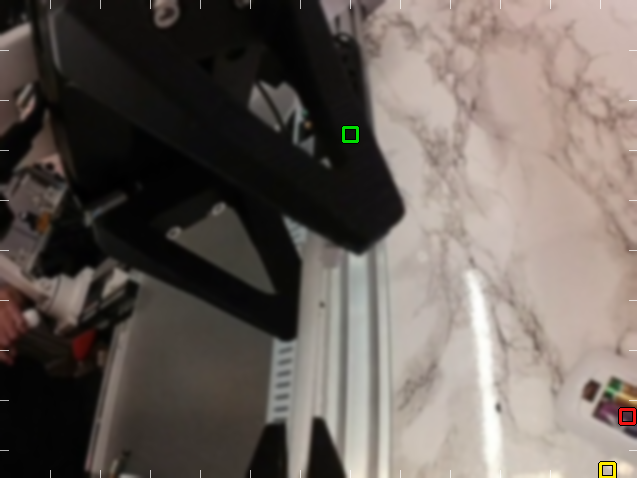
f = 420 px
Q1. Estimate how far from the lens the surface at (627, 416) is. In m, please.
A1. 0.153 meters

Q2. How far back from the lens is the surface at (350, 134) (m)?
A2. 0.086 meters

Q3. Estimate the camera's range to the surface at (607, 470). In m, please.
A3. 0.161 meters

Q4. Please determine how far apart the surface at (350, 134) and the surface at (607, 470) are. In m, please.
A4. 0.213 meters

